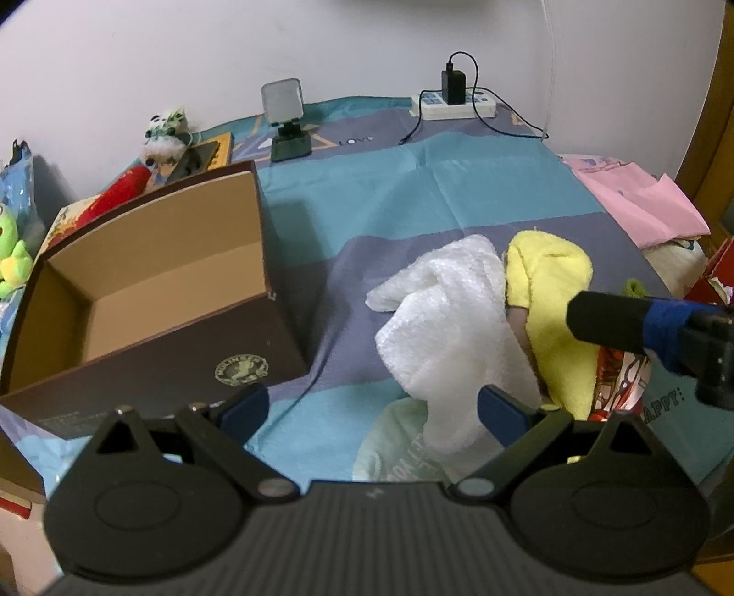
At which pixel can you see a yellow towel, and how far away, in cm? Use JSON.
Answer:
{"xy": [551, 294], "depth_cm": 19.7}

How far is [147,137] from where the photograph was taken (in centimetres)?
49.0

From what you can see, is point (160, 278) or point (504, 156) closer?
point (160, 278)

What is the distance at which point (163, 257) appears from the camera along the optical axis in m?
0.354

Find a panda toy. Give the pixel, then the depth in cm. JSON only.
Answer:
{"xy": [165, 133], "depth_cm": 49.8}

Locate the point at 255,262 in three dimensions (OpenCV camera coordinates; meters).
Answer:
(-0.136, -0.047, 0.368)

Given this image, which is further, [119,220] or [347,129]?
[347,129]

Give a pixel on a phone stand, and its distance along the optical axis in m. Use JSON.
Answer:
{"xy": [287, 124], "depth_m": 0.543}

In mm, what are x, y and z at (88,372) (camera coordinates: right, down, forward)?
(-209, 50, 178)

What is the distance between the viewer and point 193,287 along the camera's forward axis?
13.87 inches

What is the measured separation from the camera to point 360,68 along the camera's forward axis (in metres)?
0.544

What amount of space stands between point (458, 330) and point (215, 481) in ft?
0.509

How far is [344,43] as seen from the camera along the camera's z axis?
1.630 feet

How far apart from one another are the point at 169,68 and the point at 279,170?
34.1 cm

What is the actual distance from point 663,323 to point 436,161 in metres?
0.446

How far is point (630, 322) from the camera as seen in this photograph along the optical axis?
0.314ft

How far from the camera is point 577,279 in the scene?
8.00 inches

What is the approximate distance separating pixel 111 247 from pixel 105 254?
0.013m

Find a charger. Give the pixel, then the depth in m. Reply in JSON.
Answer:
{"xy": [452, 99], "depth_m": 0.539}

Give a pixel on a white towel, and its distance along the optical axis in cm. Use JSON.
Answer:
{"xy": [450, 321], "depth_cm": 19.4}

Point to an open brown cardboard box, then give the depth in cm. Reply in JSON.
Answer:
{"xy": [138, 284], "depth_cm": 35.7}

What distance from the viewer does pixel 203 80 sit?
485mm
